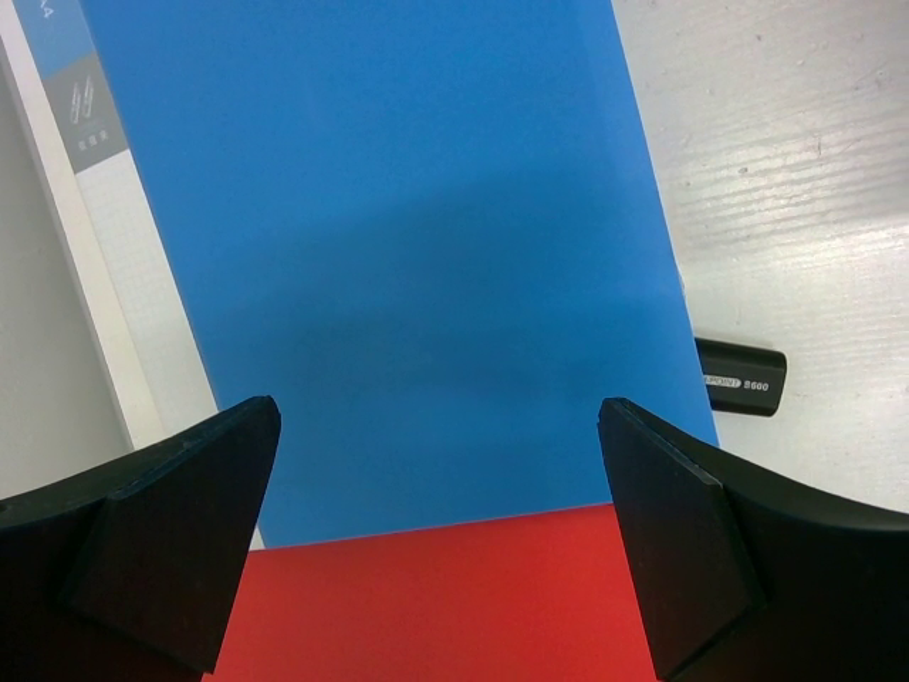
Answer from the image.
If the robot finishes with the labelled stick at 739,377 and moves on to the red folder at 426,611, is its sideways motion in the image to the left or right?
left
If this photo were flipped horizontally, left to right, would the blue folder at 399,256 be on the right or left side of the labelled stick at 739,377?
right
